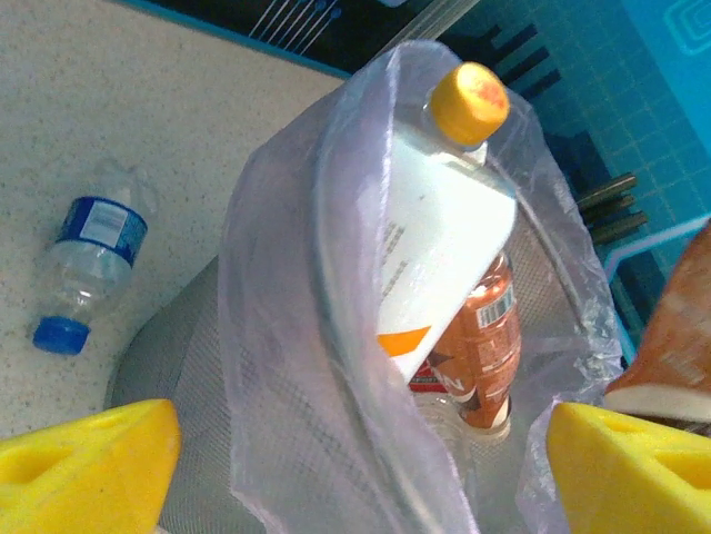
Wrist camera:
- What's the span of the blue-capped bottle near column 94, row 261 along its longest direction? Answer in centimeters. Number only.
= 16
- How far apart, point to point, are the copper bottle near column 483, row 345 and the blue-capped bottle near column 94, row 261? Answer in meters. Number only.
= 0.27
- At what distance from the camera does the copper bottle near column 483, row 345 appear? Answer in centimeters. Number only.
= 23
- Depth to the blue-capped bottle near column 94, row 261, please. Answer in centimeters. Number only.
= 31
